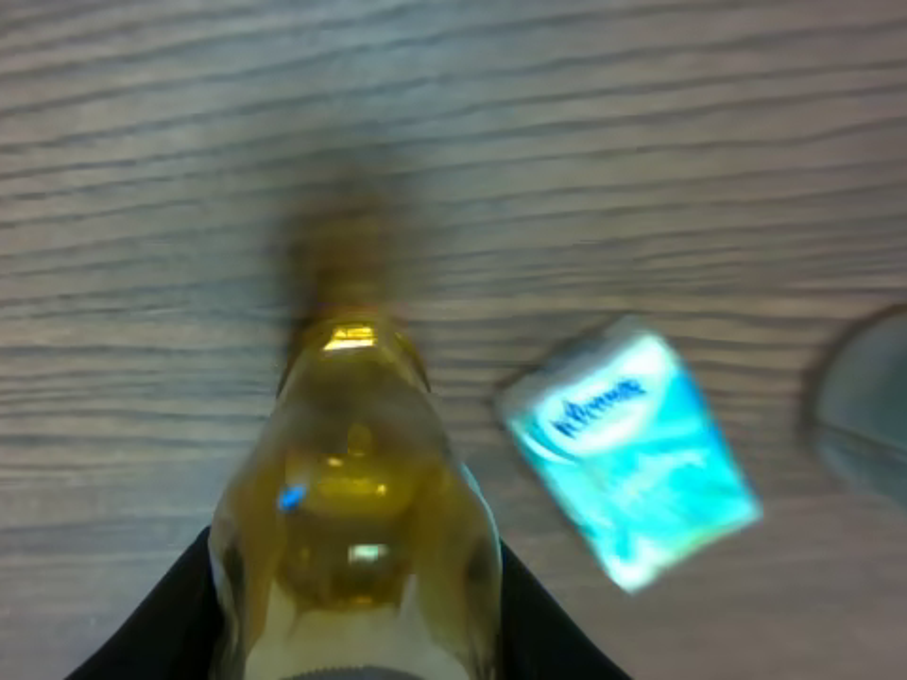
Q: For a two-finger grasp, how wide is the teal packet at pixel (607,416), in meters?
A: approximately 0.05 m
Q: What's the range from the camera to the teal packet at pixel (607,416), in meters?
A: approximately 0.18 m
